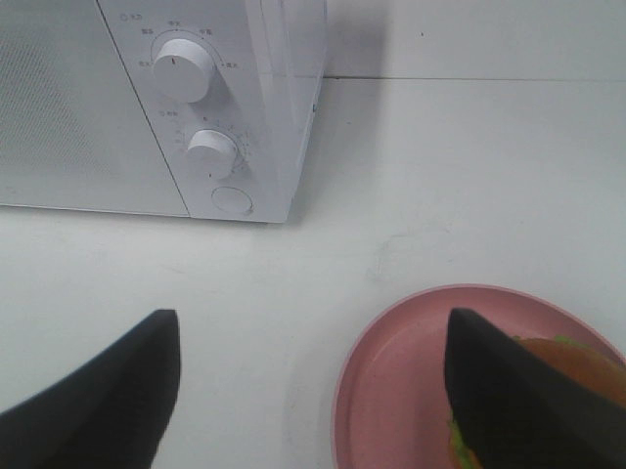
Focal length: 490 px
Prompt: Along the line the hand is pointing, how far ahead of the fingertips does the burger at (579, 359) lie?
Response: 4.5 inches.

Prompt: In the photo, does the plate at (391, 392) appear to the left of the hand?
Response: No.

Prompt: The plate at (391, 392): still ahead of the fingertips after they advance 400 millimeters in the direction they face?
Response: No.

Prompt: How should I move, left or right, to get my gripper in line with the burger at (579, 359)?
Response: Right.

